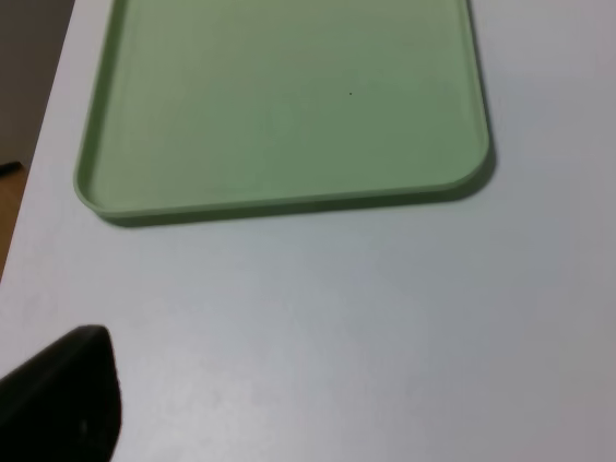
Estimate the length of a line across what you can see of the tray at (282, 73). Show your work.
True size ~ 26.1 cm
Opposite edges: (96, 79), (478, 79)
Size in the image = 478 - 96 = 382 px
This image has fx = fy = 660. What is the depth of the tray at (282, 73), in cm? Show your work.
Distance from the camera = focal length * true size / size in the image = 660 * 26.1 / 382 = 45.1 cm
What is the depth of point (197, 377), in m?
0.357
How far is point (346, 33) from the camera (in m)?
0.470
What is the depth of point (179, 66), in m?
0.469
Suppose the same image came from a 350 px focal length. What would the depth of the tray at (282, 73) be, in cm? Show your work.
Distance from the camera = focal length * true size / size in the image = 350 * 26.1 / 382 = 23.9 cm
